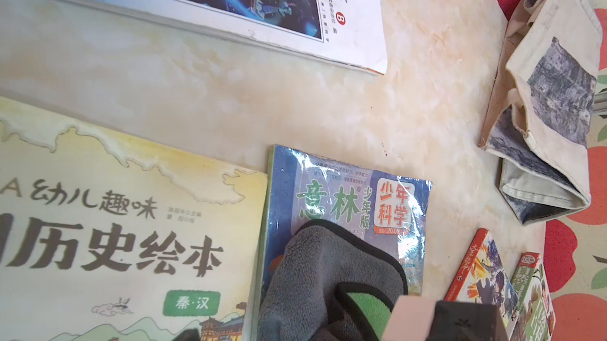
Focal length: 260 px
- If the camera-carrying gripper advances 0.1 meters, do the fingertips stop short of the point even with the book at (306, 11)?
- yes
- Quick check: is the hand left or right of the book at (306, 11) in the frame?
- right
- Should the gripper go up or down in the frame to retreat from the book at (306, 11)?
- down
